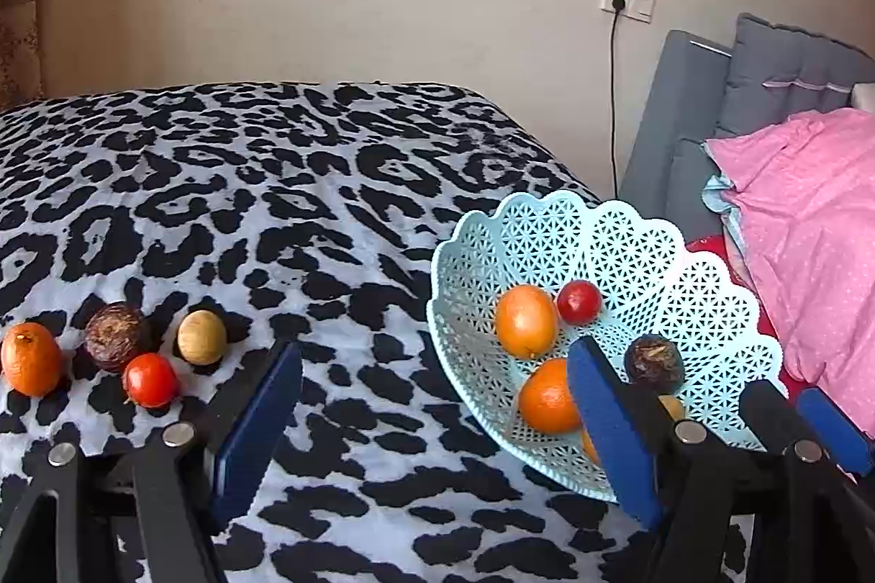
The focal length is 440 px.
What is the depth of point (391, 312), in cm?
25.8
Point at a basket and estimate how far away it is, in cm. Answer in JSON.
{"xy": [656, 286], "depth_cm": 28.4}
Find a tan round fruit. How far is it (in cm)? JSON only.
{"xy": [201, 337], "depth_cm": 19.6}
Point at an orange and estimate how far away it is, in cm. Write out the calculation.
Position in the image: (524, 318)
Endpoints: (526, 285), (526, 358)
Size in pixels = 358 − 285 = 73 px
Actual size ≈ 4.1 cm
Depth = focal length × actual size / size in pixels = 440 × 4.1 / 73 = 24.7 cm
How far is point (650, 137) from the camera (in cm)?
118.8
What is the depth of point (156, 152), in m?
0.345
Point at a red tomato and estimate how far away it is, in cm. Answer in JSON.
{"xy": [581, 302], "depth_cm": 26.2}
